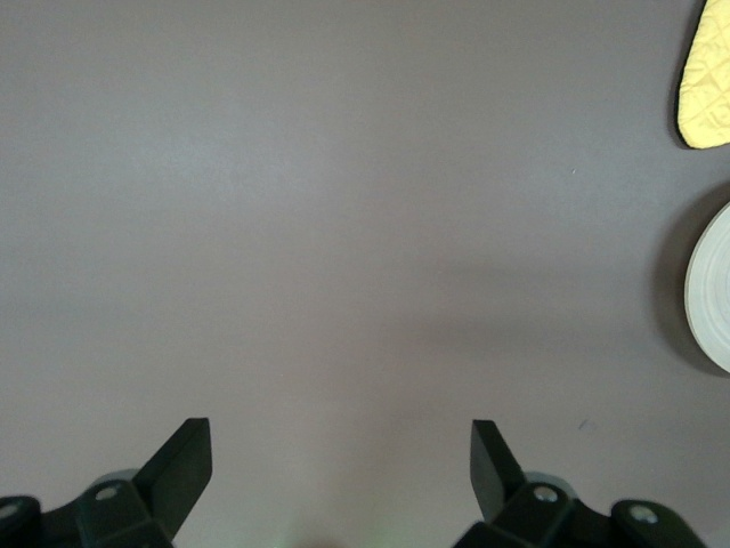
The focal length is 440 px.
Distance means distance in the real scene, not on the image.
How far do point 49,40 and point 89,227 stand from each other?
0.245 meters

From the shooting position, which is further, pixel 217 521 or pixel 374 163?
pixel 217 521

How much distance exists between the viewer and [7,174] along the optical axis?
1.975ft

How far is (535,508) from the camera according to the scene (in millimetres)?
99

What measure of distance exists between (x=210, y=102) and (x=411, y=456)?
58.6 centimetres

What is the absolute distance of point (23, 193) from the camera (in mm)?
607

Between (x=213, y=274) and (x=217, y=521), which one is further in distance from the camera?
(x=217, y=521)

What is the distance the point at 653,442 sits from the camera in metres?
0.677

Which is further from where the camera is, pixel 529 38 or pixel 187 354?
pixel 187 354

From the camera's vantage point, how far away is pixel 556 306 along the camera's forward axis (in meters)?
0.640

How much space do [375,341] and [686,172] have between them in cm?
49.5

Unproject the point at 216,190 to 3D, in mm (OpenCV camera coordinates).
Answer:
(-210, -122, 608)

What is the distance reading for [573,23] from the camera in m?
0.577

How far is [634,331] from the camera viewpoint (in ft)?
2.126

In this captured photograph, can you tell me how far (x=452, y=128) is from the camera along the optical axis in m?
0.597

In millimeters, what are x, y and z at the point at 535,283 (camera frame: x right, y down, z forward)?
(240, 7, 634)

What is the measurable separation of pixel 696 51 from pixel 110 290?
2.815ft
